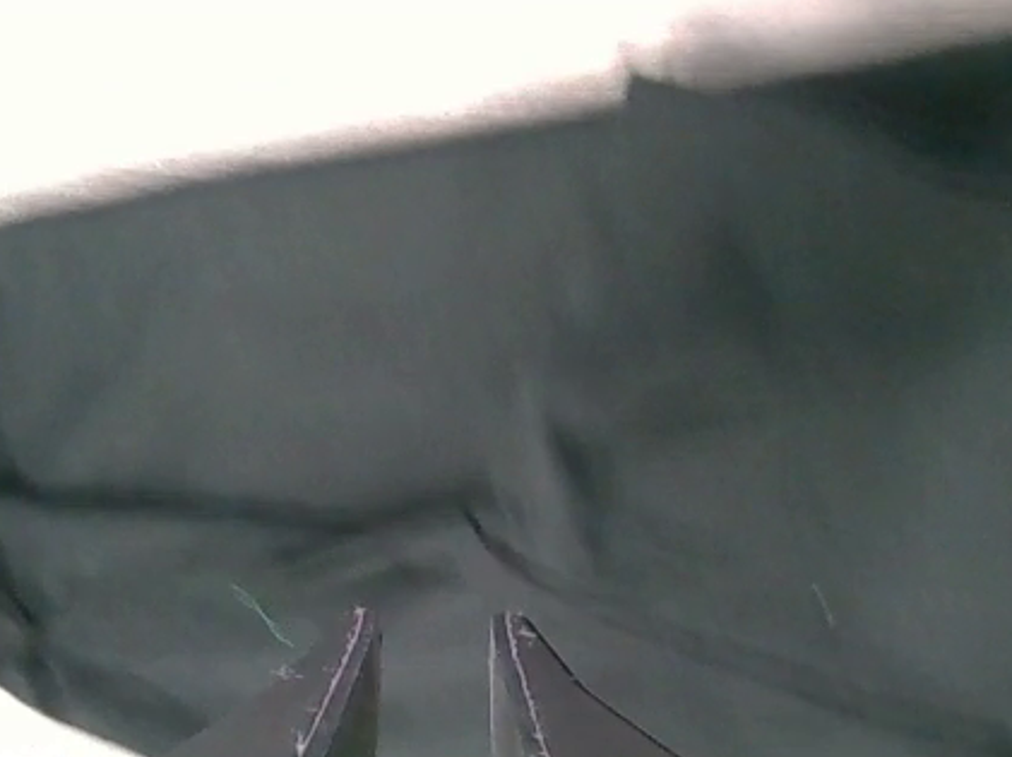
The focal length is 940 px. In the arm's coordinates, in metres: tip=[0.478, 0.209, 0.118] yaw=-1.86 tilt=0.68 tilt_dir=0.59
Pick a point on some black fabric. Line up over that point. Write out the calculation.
Black fabric: pixel (820, 424)
Going straight down, the gripper lands at: (653, 434)
Gap right in the image ≈ 0.036 m
Gap up in the image ≈ 0.011 m
Image right, in the arm's axes = (cos(yaw), sin(yaw)) = (cos(-1.86), sin(-1.86)) = (-0.285, -0.958)
Image up, in the arm's axes = (-sin(yaw), cos(yaw)) = (0.958, -0.285)
Move = gap right * image right + gap up * image up = 0.036 * (-0.285, -0.958) + 0.011 * (0.958, -0.285) = (0.000, -0.038) m
Target = tip + move = (0.478, 0.209) + (0.000, -0.038) = (0.478, 0.171) m
Distance to move = sqrt(0.000^2 + (-0.038)^2) = 0.038 m
Lined up already (within 0.02 m)? 0.038 >= 0.02, so no
